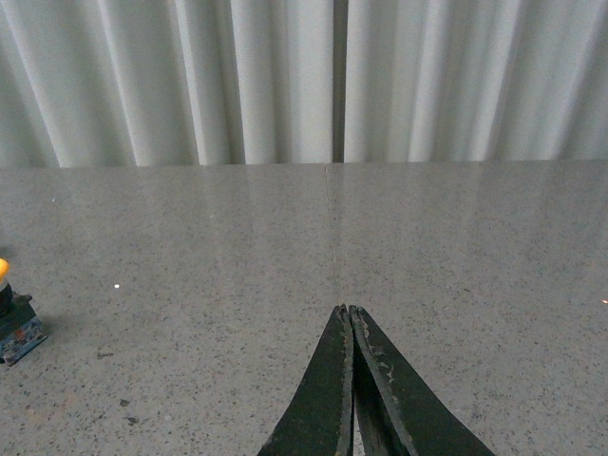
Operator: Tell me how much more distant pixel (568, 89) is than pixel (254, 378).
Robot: 333 mm.
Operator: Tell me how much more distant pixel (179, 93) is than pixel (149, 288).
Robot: 290 mm.
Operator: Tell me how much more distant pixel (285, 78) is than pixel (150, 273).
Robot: 242 mm.
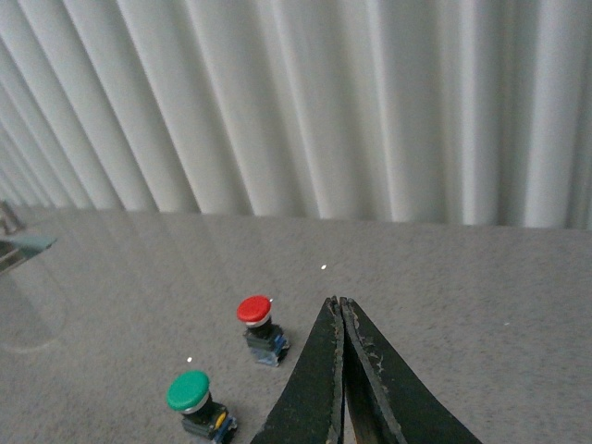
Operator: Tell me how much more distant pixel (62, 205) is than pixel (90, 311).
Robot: 468 mm.
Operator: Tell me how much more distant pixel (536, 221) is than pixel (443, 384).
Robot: 180 mm.
